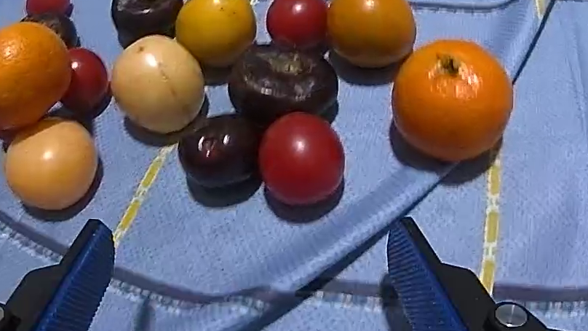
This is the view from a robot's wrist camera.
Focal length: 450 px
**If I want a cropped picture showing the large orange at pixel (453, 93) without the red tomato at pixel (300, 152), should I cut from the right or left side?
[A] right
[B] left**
[B]

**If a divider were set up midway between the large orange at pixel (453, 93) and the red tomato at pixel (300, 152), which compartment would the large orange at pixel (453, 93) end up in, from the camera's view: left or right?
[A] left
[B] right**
[B]

